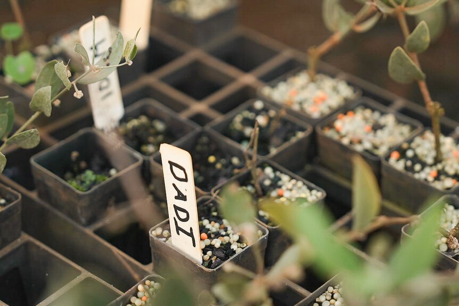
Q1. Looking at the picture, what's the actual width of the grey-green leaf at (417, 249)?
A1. 12 mm.

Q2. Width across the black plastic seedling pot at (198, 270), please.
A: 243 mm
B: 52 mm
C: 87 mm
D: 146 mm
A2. B

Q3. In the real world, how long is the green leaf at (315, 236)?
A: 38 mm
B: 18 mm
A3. A

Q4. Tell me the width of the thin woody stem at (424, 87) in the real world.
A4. 4 mm.

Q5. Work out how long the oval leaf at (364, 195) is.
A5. 26 mm.

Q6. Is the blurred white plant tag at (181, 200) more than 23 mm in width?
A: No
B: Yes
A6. A

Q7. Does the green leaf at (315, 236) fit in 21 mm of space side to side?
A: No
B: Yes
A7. B

